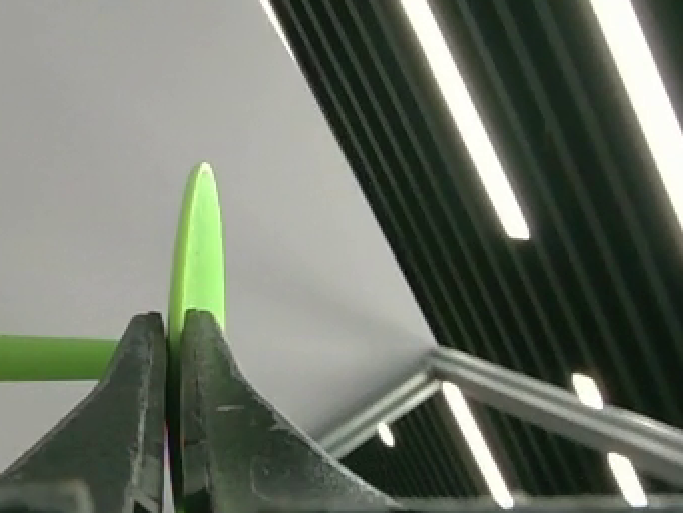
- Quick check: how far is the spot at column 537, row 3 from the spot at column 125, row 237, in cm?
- About 160.3 centimeters.
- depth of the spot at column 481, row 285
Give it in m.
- About 3.198 meters.
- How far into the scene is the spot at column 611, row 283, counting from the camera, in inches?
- About 102.4 inches.
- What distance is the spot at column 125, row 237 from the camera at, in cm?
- About 90.5 centimeters.
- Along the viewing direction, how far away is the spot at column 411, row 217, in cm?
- About 332.6 centimeters.
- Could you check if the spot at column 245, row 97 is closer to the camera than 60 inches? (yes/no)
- Yes.
